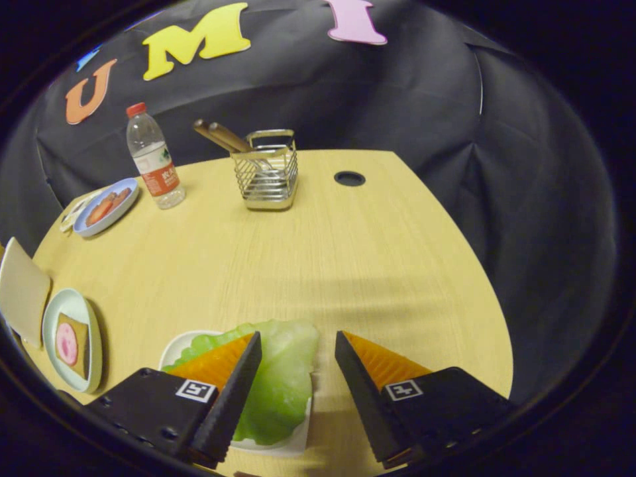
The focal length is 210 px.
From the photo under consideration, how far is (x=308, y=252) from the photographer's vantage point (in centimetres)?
24.6

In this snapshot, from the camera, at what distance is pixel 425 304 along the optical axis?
19.2 cm

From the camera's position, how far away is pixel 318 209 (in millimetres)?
304

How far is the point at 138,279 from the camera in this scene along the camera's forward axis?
7.86 inches

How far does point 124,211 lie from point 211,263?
28.8cm

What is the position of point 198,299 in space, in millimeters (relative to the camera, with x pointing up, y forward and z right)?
(-75, 192, -126)

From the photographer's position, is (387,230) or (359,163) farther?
(359,163)

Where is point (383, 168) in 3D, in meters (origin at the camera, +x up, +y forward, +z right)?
(0.161, 0.395, 0.135)

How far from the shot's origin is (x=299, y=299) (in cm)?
20.0

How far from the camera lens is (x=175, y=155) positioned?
51.8 centimetres

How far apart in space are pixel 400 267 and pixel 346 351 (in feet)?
0.458

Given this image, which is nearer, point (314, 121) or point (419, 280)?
point (419, 280)

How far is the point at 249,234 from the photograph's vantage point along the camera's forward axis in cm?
26.8

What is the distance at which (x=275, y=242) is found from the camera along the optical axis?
0.843 feet

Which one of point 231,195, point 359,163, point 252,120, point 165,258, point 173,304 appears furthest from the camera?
point 252,120

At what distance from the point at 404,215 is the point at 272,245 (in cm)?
19.1

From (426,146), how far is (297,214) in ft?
1.836
